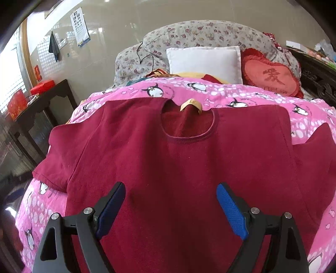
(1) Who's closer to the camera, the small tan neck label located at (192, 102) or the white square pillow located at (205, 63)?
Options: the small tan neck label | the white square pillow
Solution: the small tan neck label
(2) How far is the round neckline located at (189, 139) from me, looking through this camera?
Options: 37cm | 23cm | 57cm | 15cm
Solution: 15cm
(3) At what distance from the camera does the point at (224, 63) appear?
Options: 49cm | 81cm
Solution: 49cm
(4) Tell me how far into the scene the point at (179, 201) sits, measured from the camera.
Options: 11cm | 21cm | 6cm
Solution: 11cm
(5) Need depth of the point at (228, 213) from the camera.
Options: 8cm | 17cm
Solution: 8cm
